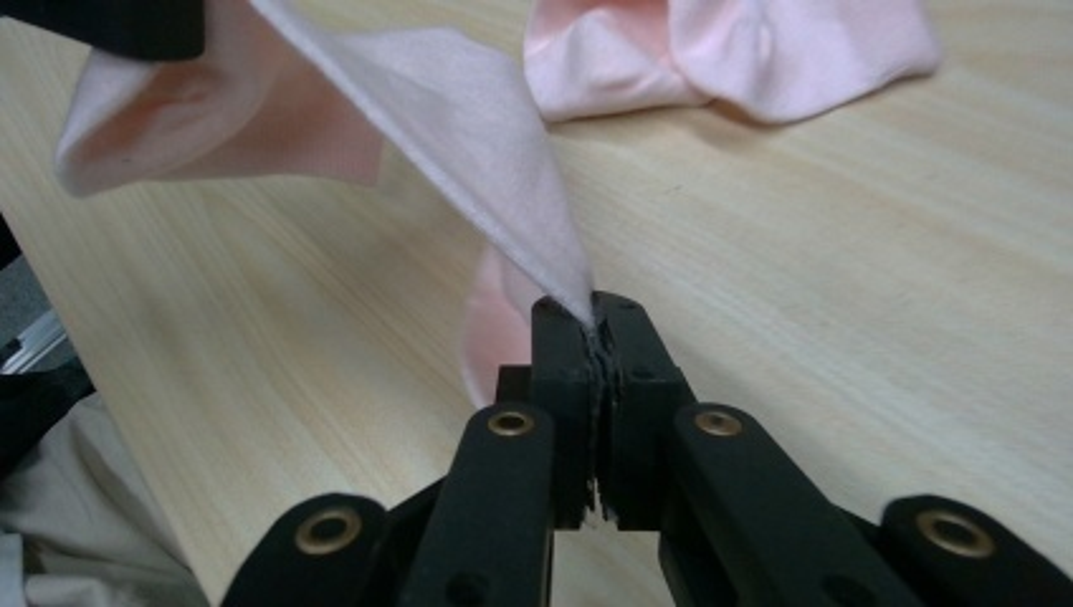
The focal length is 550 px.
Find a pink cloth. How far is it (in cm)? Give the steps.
Pixel: (788, 56)
Edge pixels: (527, 60), (937, 60)
Size in pixels = 937 - 527 = 410 px
Actual size ≈ 12.2 cm
Distance from the camera = focal length * actual size / size in pixels = 550 * 12.2 / 410 = 16.4 cm
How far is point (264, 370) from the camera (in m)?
0.16
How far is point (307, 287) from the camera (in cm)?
17.5
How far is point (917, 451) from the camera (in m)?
0.11
